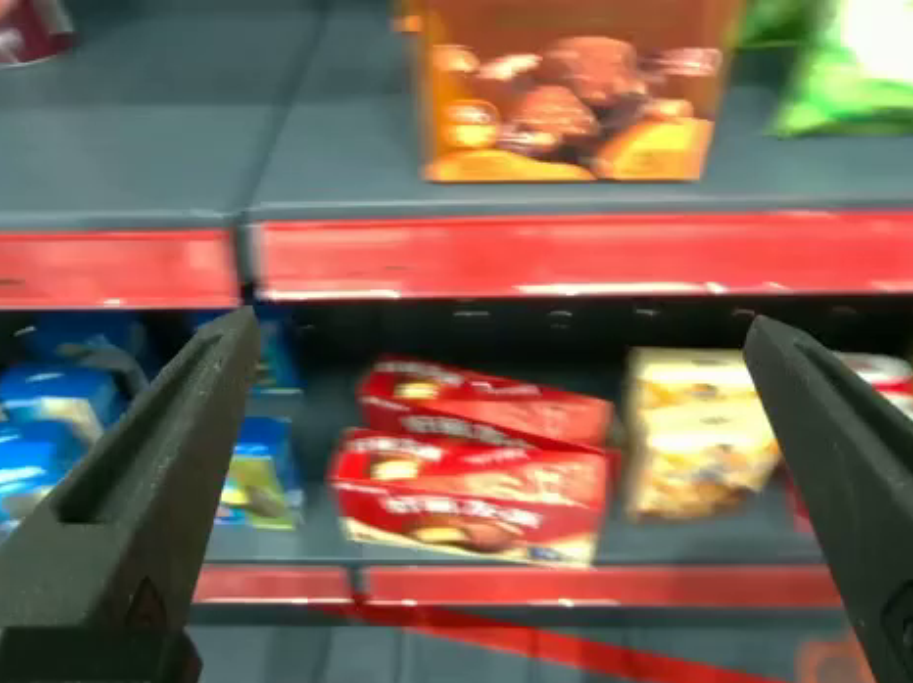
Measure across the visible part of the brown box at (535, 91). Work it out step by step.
Physical size ≈ 13.9 cm
Endpoints: (422, 91), (721, 91)
Size in the image = 721 - 422 = 299 px
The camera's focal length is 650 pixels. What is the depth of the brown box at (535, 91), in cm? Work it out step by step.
Depth = focal length × physical size / size in the image = 650 × 13.9 / 299 = 30.2 cm
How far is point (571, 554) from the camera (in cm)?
52.7
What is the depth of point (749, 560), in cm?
52.3
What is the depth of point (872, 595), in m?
0.085
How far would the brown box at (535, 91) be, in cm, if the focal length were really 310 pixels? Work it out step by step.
Depth = focal length × physical size / size in the image = 310 × 13.9 / 299 = 14.4 cm
